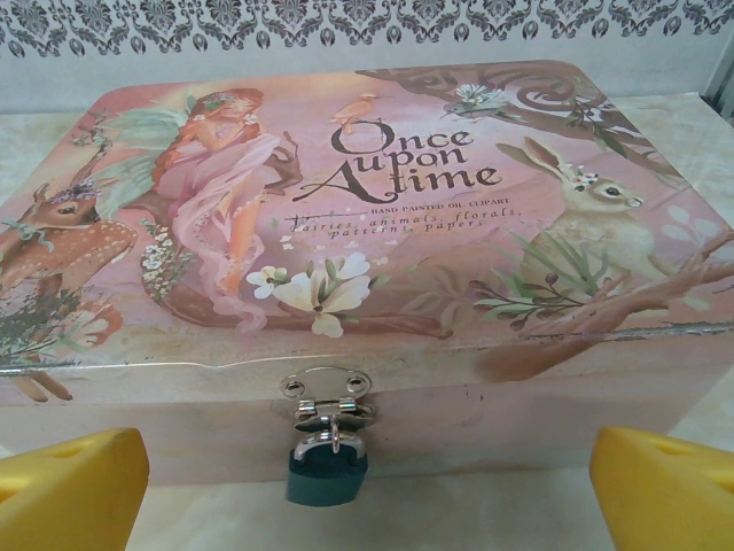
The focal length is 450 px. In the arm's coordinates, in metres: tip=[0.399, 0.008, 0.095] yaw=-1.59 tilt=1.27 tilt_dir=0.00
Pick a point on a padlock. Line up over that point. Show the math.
Padlock: pixel (327, 476)
Going straight down, the gripper lands at: (370, 452)
Error right in the picture ~ -0.015 m
Error up in the picture ~ 0.015 m (measured parallel to the ground, though from here the point appears below the landing spot)
Picture right, in the arm's axes = (cos(yaw), sin(yaw)) = (cos(-1.59), sin(-1.59)) = (-0.019, -1.000)
Picture up, in the arm's axes = (-sin(yaw), cos(yaw)) = (1.000, -0.019)
Move = error right * picture right + error up * picture up = -0.015 * (-0.019, -1.000) + 0.015 * (1.000, -0.019) = (0.015, 0.015) m
New position = tip + move = (0.399, 0.008) + (0.015, 0.015) = (0.414, 0.023) m
Length of the move = sqrt(0.015**2 + 0.015**2) = 0.021 m
Lined up to begin with (within 0.02 m)? 0.021 >= 0.02, so no
